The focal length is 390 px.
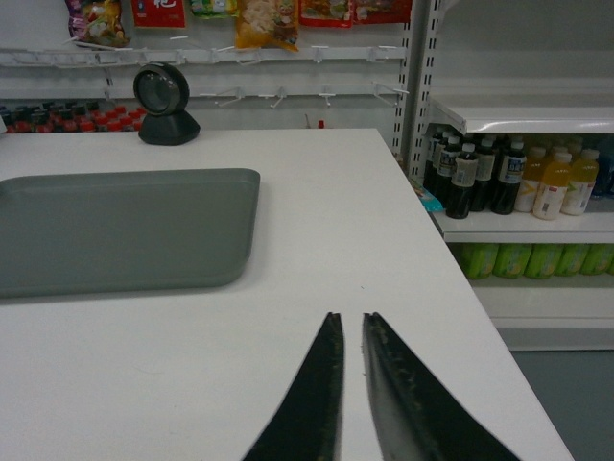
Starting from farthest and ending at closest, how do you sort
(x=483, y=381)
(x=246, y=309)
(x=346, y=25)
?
(x=346, y=25), (x=246, y=309), (x=483, y=381)

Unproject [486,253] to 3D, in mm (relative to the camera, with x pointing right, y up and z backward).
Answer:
(551, -50, -1223)

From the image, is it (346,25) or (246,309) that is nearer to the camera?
(246,309)

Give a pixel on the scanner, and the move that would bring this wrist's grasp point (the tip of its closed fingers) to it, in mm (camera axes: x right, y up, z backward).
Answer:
[164, 105], offset (-274, 258, -580)

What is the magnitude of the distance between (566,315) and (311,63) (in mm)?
1061

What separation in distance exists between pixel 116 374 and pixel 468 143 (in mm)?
1018

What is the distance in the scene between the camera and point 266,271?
36.0 cm

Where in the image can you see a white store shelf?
(522, 116)

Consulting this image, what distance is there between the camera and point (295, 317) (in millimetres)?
306

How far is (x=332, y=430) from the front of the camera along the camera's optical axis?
0.209 feet

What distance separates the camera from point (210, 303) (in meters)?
0.32

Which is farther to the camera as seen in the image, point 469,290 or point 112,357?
point 469,290

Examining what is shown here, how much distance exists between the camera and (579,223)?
107.6 cm

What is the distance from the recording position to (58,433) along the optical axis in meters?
0.22

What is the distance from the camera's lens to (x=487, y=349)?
0.910 feet

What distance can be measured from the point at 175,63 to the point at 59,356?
1.07m

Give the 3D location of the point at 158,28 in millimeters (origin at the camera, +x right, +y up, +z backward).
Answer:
(-431, 581, -1065)

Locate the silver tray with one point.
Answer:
[116, 226]

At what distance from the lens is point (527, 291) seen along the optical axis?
1221 mm

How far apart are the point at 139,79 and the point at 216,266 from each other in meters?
0.48
